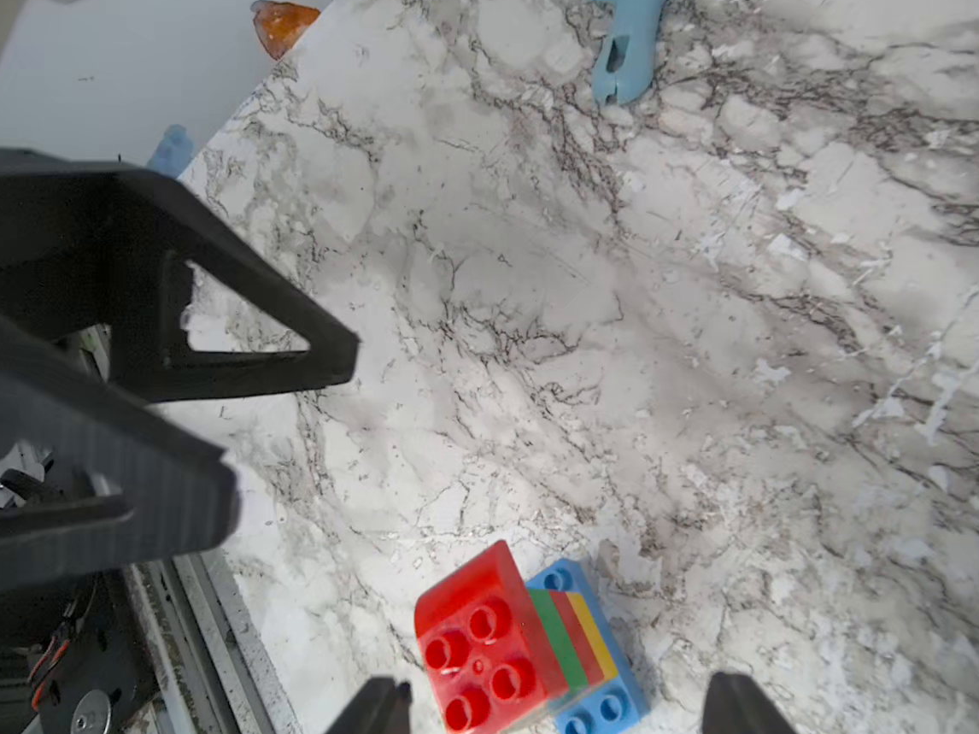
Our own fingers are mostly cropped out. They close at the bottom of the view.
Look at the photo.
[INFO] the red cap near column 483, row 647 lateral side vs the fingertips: left
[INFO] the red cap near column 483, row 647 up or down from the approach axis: down
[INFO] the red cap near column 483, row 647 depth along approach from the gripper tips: 0.055 metres
